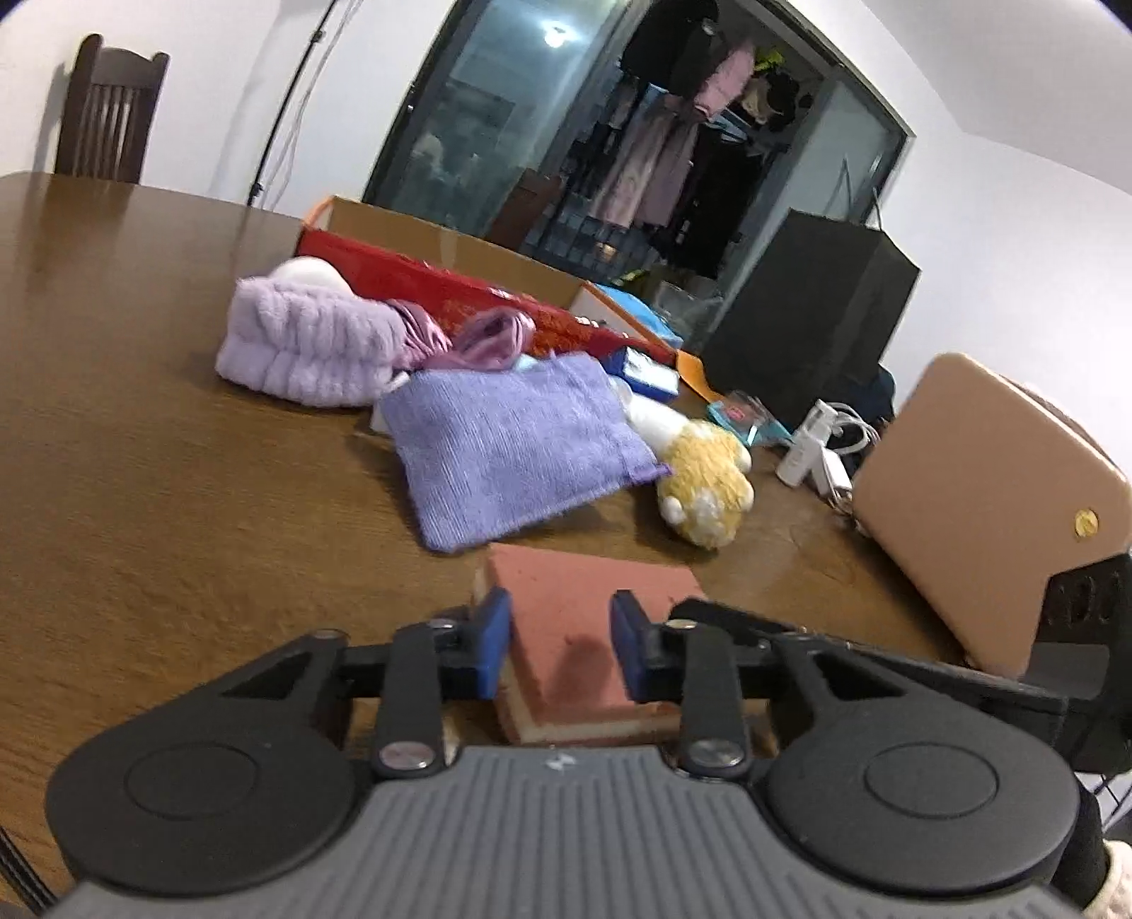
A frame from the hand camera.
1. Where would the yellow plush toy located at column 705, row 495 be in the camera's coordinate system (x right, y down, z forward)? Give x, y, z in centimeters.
(8.1, 1.3, 29.8)
